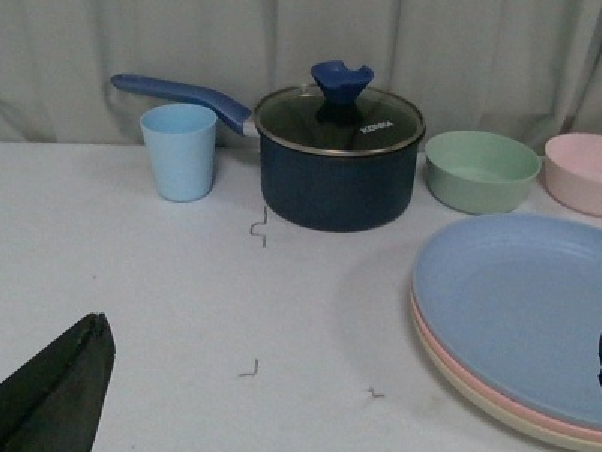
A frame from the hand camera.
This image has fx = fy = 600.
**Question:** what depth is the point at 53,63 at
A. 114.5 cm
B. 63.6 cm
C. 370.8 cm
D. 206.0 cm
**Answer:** B

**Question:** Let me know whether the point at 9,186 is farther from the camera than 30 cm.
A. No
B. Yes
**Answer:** B

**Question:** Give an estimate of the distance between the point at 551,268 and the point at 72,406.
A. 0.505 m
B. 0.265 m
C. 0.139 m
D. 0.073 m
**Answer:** A

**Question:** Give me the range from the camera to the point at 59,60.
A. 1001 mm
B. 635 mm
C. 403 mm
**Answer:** B

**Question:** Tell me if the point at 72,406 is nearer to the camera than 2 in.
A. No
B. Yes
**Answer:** A

